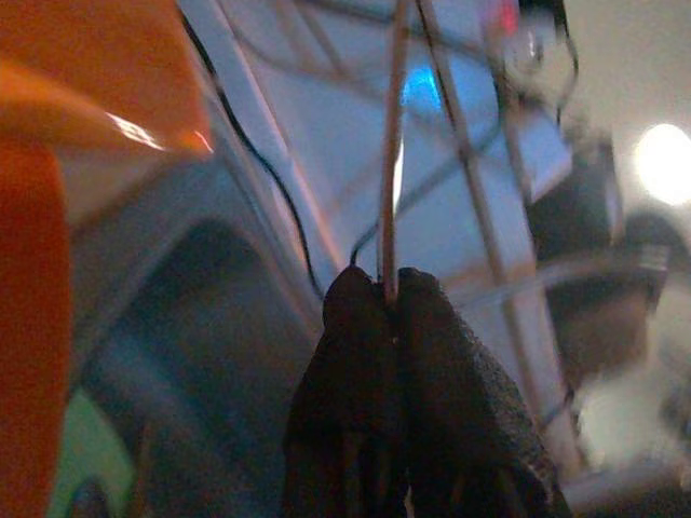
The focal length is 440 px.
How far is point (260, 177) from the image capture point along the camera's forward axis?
39.9 centimetres

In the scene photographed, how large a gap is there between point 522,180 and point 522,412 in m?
0.40

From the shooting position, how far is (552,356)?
53.3cm

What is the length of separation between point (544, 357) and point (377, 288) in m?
0.52

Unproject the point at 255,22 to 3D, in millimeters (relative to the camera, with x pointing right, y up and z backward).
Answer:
(-82, 210, -374)

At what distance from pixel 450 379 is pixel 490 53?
390 mm

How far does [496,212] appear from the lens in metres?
0.44

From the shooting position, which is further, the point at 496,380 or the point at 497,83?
the point at 497,83

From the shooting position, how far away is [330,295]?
0.09 m

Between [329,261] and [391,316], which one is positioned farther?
[329,261]

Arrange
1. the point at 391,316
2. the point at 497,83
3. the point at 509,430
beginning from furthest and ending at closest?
the point at 497,83
the point at 391,316
the point at 509,430

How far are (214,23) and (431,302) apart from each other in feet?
1.24

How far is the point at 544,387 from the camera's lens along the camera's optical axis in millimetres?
556

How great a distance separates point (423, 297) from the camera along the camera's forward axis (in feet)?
0.27

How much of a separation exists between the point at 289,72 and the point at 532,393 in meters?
0.48

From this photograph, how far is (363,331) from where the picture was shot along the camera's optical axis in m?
0.07

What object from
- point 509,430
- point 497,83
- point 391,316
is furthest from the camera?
point 497,83

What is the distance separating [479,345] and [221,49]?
1.264 ft

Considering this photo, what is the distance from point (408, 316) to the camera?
7.9cm

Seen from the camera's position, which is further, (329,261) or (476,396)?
(329,261)

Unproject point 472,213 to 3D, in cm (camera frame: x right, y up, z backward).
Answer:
(12.6, 5.1, -44.7)

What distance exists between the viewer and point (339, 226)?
18.25 inches

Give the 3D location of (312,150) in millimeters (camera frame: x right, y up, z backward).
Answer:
(-37, 111, -432)
